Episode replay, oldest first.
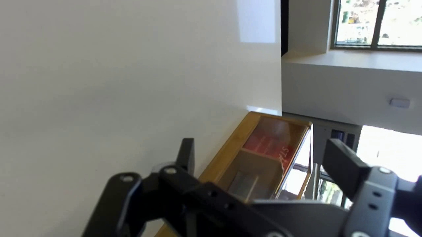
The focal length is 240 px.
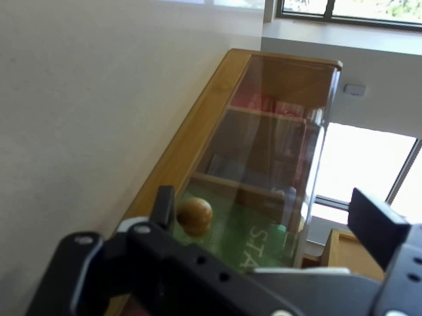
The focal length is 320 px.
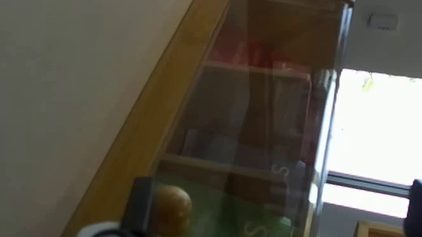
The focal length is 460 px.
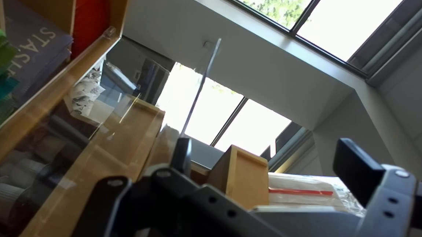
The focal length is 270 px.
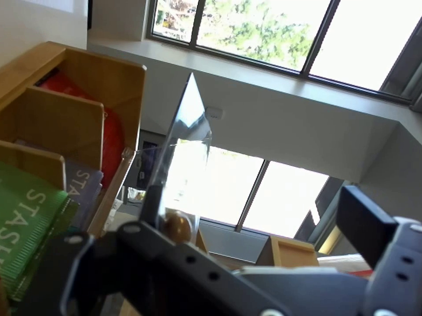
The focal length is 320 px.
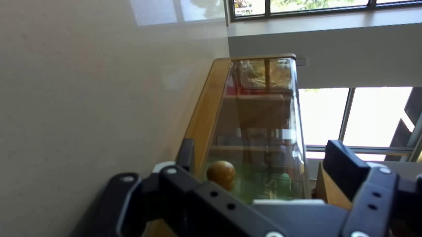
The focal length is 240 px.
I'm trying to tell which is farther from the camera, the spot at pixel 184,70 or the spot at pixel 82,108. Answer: The spot at pixel 184,70
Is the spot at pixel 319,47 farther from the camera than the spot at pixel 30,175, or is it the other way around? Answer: The spot at pixel 319,47
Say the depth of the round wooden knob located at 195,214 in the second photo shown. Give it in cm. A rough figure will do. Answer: About 18 cm
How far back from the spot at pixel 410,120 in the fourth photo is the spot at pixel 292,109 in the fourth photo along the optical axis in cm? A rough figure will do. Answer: About 50 cm
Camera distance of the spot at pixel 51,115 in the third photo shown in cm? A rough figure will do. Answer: About 15 cm
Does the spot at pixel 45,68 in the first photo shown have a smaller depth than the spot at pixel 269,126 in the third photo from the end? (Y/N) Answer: Y
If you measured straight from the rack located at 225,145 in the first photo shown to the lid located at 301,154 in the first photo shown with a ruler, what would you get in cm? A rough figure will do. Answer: About 11 cm
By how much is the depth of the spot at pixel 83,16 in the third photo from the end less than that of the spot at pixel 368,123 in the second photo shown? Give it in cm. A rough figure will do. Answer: 198 cm
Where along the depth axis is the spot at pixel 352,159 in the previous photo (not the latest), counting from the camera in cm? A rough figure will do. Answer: About 239 cm
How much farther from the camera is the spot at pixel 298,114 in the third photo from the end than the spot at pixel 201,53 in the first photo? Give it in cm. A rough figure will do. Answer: 217 cm
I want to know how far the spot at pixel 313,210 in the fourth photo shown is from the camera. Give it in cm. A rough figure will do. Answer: About 10 cm
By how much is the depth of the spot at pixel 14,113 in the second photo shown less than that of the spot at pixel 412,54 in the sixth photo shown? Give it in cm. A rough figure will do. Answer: 179 cm
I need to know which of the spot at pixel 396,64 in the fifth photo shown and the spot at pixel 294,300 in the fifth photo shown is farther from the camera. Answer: The spot at pixel 396,64 in the fifth photo shown
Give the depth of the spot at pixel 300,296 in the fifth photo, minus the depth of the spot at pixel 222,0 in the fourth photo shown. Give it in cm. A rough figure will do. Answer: -215 cm
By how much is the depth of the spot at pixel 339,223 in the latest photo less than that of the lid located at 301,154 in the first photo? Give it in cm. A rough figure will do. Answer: 25 cm
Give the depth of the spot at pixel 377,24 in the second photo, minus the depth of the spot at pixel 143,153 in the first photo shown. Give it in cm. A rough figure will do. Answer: 193 cm
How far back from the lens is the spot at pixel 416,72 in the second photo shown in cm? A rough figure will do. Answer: About 191 cm
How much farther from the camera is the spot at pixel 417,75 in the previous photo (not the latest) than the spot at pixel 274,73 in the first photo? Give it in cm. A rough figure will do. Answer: 200 cm
